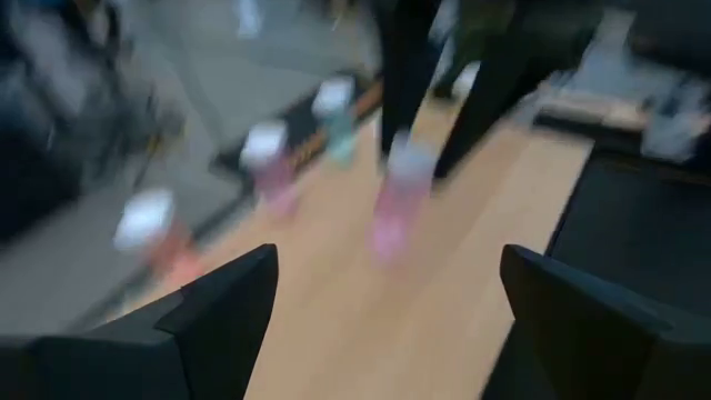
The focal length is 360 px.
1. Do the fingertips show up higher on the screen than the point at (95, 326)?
yes
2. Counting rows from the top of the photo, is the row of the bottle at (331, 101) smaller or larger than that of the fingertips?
smaller
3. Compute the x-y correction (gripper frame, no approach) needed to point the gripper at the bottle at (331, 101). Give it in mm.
32 to the left / 34 up
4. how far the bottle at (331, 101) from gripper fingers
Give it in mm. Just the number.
201
